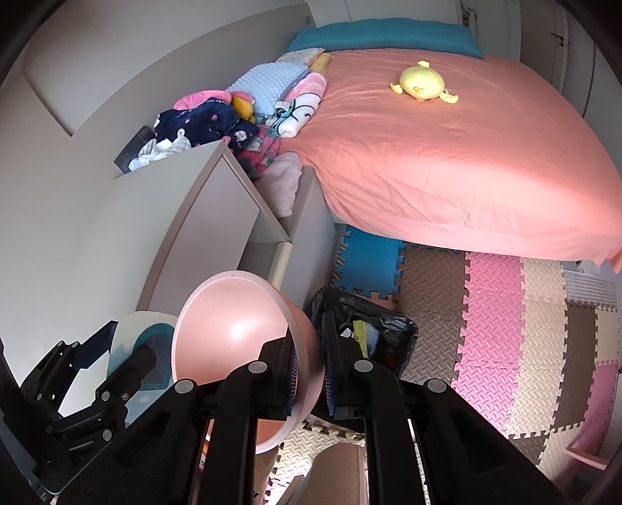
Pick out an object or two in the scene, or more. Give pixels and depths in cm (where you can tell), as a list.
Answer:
- pink bowl (241,350): 13.6 cm
- bed (446,155): 55.5 cm
- floor mat (505,330): 66.5 cm
- black trash bag (373,330)

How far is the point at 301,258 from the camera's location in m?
0.69

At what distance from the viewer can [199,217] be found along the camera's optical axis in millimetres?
320

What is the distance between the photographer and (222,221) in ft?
1.23

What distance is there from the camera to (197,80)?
0.69 m

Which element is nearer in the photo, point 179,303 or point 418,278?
point 179,303

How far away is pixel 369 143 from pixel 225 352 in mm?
688

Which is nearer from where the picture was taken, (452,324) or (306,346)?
(306,346)

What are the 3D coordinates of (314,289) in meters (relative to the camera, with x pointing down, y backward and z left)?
(0.094, -0.824, -0.012)

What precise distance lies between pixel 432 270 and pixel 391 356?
1.319 feet

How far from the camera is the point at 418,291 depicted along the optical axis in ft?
2.80

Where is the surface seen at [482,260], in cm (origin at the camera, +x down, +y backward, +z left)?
(-0.8, -81.1, -71.6)

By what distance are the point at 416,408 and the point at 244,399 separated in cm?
5.5

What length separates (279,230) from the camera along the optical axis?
1.832 feet

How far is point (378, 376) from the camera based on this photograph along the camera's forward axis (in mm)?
71

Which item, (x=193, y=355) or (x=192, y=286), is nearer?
(x=193, y=355)

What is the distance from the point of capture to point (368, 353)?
2.473 ft

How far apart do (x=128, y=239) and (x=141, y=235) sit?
4.3 centimetres
